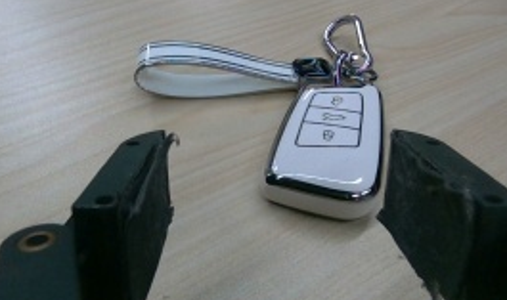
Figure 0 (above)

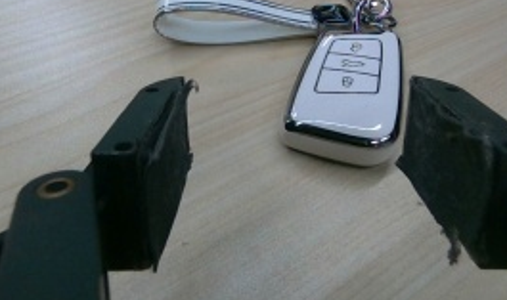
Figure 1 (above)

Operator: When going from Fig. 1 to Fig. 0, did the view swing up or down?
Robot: up
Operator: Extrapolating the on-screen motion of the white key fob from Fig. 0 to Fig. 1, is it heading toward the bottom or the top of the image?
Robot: the top
